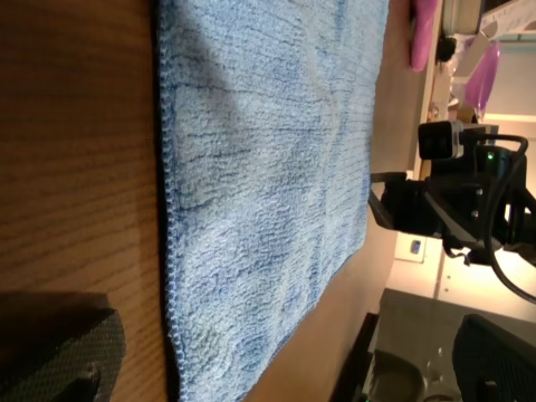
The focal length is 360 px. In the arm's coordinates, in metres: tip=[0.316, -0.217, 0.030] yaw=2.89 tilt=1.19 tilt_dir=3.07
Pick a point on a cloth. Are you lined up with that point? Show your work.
Cloth: at (268, 63)
Going straight down, the gripper lands at: (153, 295)
Error right in the image ≈ 0.067 m
Error up in the image ≈ 0.071 m
Image right, in the arm's axes = (cos(yaw), sin(yaw)) = (cos(2.89), sin(2.89)) = (-0.969, 0.249)
Image up, in the arm's axes = (-sin(yaw), cos(yaw)) = (-0.249, -0.969)
Move = error right × image right + error up × image up = 0.067 × (-0.969, 0.249) + 0.071 × (-0.249, -0.969) = (-0.083, -0.052) m
New position = tip + move = (0.316, -0.217) + (-0.083, -0.052) = (0.233, -0.269) m
Length of the move = √((-0.083)² + (-0.052)²) = 0.098 m
Lined up (within 0.02 m)? 0.098 ≥ 0.02, so no
